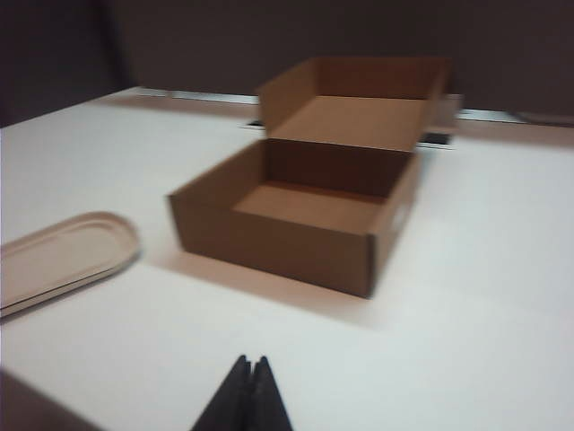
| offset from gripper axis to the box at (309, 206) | Right: 23mm, down: 163mm. |
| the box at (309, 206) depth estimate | 485mm. |
